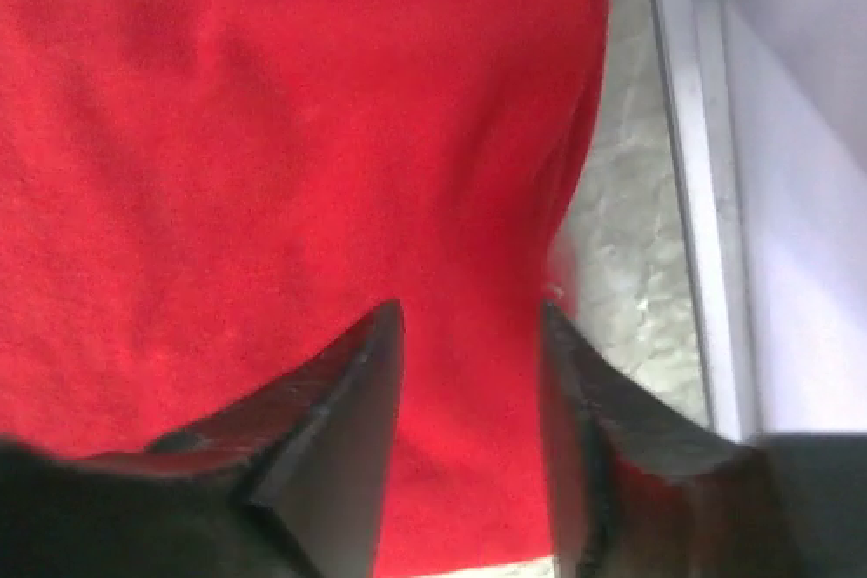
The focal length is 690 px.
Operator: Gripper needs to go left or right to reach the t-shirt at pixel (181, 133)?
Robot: Left
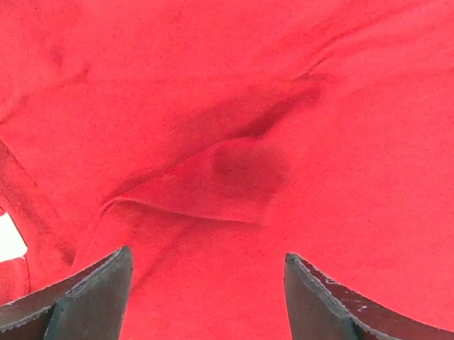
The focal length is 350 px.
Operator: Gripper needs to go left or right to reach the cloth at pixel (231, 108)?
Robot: Right
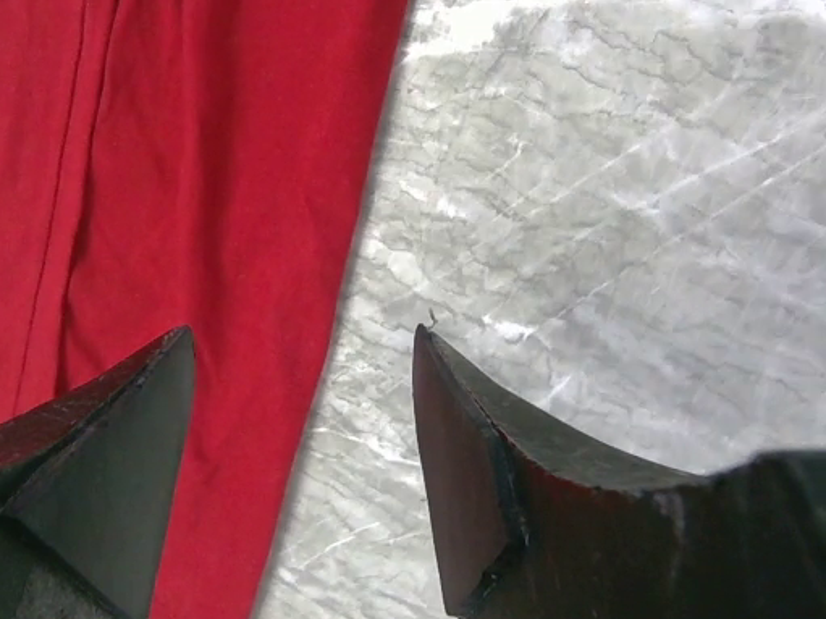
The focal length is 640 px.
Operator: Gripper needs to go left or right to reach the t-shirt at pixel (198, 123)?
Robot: Left
